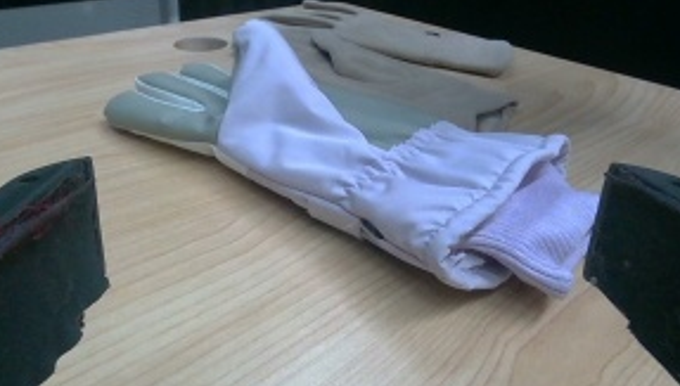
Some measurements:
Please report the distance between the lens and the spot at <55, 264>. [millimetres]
73 millimetres

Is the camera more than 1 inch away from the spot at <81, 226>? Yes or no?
yes

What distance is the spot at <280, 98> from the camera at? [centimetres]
24.7 centimetres

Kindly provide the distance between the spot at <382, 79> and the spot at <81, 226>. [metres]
0.319 metres

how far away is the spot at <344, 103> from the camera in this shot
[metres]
0.324 metres

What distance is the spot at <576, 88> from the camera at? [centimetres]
41.5 centimetres

